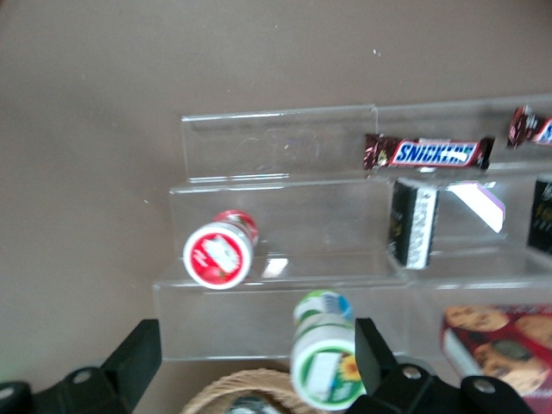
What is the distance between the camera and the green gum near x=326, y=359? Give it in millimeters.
215 mm
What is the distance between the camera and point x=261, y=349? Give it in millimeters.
309 mm
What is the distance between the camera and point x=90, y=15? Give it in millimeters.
405 mm
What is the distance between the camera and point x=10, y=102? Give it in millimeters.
427 mm
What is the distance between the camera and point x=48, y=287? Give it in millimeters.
470 mm
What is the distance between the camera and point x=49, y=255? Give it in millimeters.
462 mm
